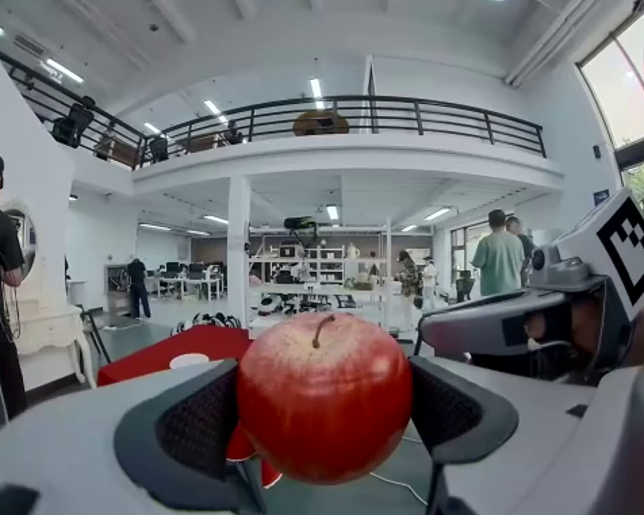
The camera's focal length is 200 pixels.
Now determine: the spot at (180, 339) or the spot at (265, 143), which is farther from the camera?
The spot at (265, 143) is the farther one.

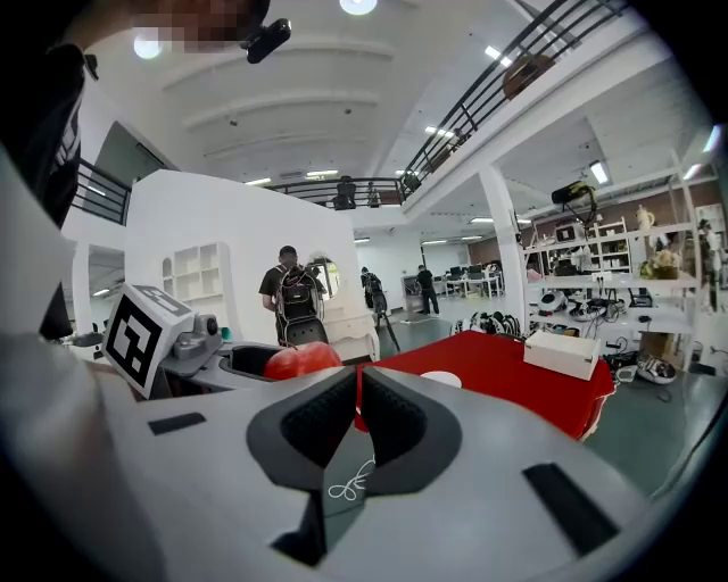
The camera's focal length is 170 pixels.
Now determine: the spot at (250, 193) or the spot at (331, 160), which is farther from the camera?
The spot at (331, 160) is the farther one.

